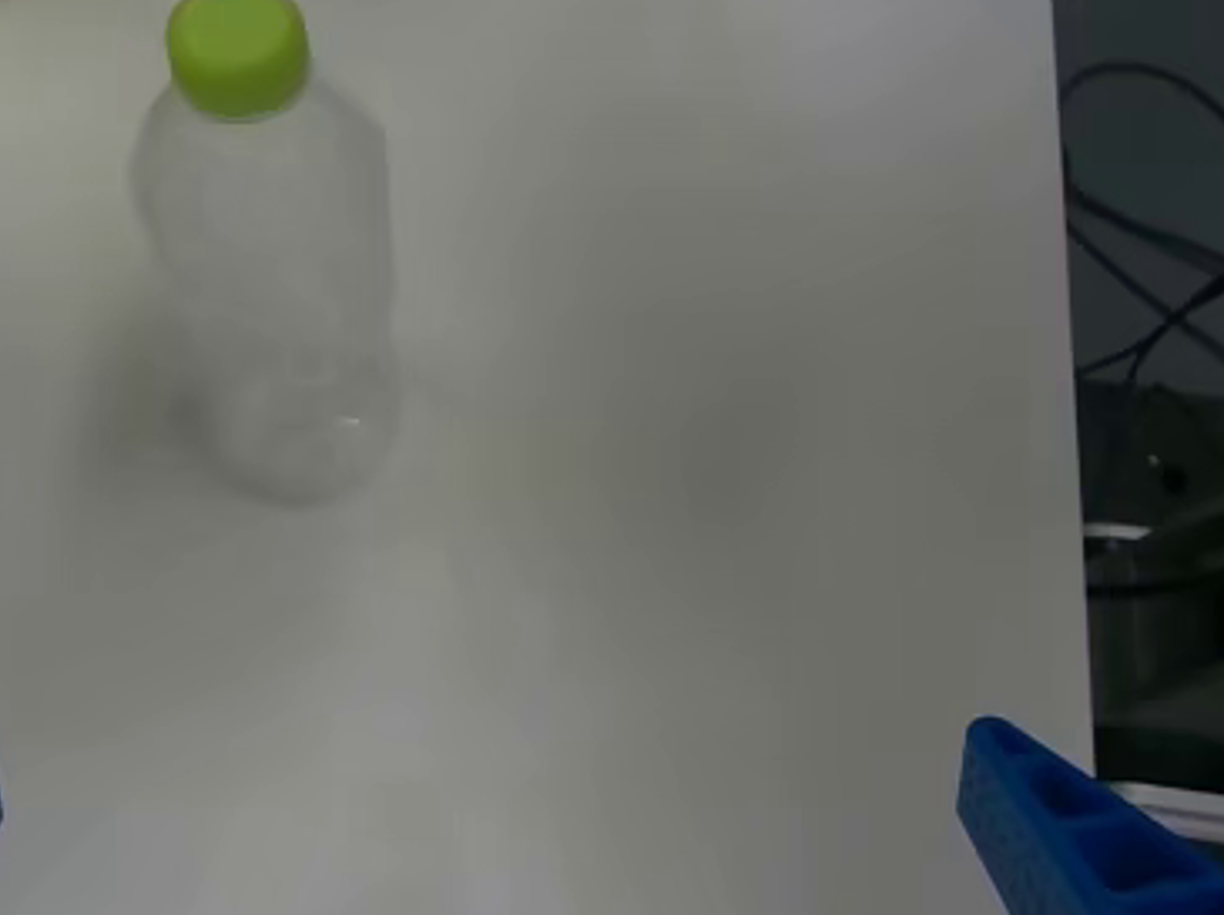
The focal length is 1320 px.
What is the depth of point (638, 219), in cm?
51.6
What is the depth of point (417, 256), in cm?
50.6
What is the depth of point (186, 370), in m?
0.481
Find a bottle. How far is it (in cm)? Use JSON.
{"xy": [273, 249], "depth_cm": 32.3}
